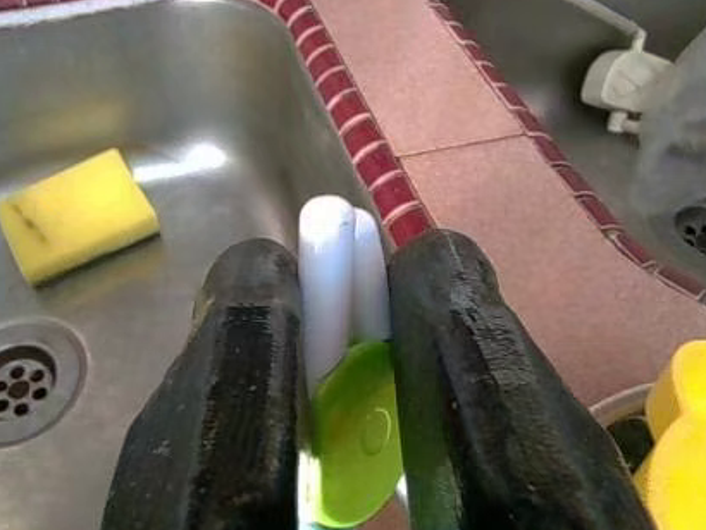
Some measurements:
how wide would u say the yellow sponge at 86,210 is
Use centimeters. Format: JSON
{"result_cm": 9.0}
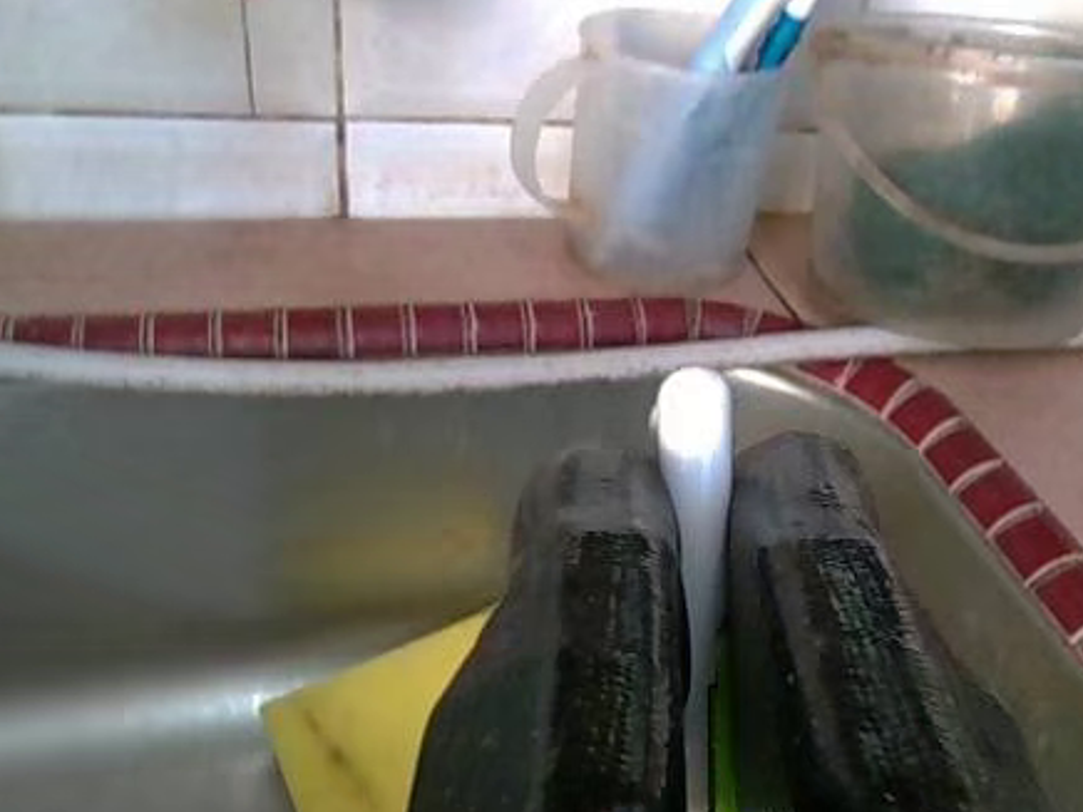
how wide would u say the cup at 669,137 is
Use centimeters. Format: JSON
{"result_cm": 8.7}
